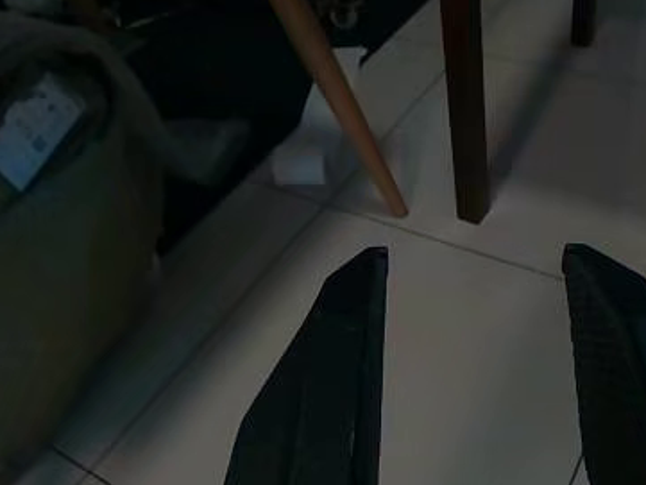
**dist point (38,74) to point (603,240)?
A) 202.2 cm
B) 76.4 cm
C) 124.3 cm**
B) 76.4 cm

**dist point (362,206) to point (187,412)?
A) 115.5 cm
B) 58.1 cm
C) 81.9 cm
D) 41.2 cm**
D) 41.2 cm

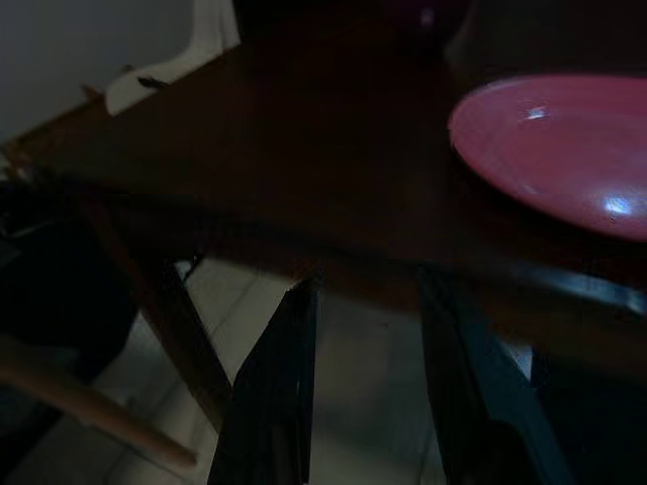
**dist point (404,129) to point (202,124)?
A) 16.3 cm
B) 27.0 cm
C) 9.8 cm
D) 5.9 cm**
A) 16.3 cm

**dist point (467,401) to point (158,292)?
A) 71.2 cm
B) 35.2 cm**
B) 35.2 cm

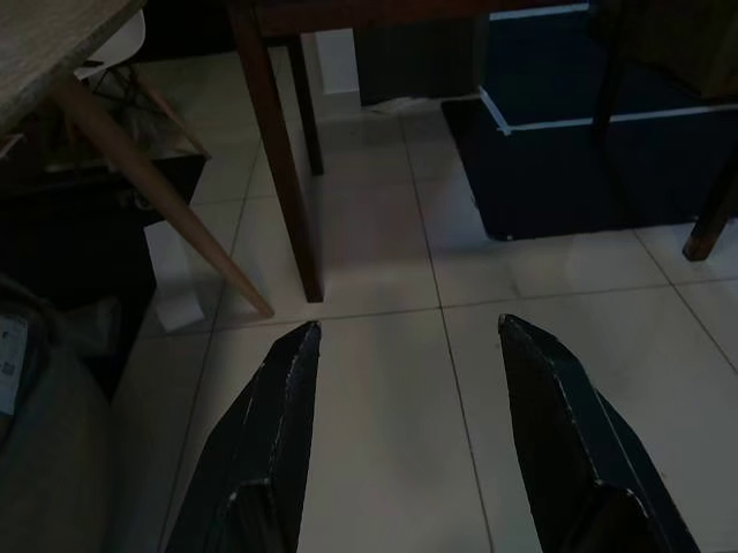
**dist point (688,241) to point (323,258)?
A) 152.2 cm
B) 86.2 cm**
B) 86.2 cm

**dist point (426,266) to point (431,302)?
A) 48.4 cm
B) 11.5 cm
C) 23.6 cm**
B) 11.5 cm

